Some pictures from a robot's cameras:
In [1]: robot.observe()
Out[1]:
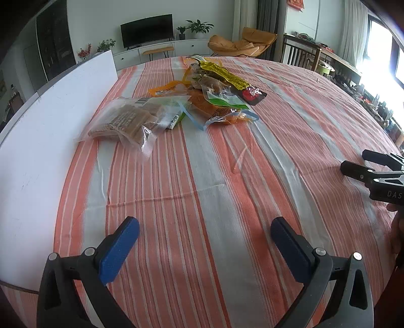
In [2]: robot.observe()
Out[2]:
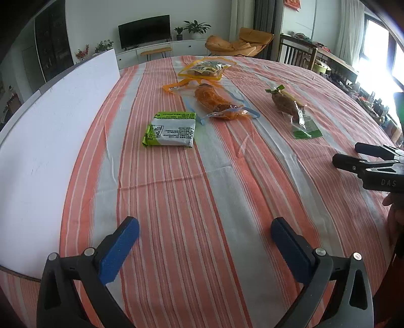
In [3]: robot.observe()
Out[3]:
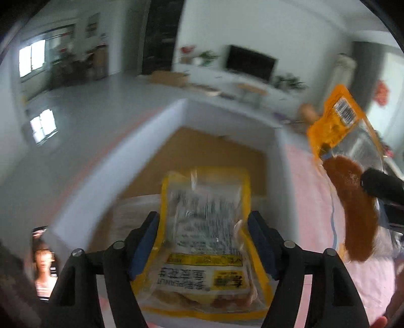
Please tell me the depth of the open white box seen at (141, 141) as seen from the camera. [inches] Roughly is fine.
approximately 13 in

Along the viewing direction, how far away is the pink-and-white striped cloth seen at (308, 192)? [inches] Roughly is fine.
approximately 15 in

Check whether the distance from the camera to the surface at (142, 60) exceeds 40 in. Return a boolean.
true

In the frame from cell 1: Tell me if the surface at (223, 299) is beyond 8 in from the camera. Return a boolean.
false

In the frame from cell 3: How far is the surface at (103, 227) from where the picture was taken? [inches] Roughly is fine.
approximately 9 in

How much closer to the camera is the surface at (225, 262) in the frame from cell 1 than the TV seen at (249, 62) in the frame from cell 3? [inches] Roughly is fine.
86 in

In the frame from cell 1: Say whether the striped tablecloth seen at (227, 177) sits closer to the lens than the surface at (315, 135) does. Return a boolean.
true

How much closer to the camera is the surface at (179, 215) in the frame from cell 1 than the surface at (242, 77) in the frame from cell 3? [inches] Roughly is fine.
91 in

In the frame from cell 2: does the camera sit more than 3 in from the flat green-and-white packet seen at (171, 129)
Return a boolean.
true

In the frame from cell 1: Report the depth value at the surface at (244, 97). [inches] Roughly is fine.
approximately 9 in

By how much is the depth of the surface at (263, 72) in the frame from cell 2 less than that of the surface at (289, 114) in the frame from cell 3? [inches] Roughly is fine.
84 in

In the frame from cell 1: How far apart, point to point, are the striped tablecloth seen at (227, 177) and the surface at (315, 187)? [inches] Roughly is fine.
approximately 4 in

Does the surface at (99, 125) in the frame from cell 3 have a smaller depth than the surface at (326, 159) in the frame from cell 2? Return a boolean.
false

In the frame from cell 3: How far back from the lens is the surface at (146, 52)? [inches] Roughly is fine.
approximately 83 in

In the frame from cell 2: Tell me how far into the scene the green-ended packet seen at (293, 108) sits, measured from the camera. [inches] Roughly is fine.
approximately 8 in

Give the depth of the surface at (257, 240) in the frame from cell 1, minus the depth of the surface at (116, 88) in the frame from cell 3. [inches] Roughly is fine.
-80 in

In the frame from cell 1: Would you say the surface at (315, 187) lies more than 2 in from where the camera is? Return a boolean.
true

